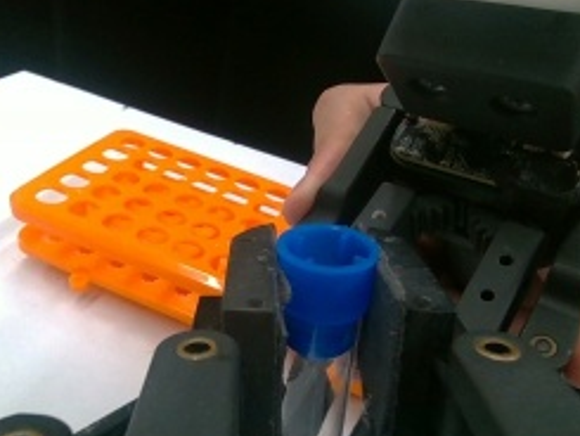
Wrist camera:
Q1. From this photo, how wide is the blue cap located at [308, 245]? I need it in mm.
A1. 14 millimeters

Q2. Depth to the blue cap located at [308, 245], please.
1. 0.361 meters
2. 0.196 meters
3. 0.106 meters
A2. 3. 0.106 meters

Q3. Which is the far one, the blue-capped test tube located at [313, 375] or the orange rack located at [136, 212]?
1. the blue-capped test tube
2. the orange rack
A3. 2. the orange rack

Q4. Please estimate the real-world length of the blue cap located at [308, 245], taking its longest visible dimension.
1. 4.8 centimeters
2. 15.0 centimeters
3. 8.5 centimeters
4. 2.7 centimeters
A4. 4. 2.7 centimeters

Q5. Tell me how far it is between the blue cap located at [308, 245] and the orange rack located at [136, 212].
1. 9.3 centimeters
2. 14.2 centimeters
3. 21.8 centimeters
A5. 3. 21.8 centimeters

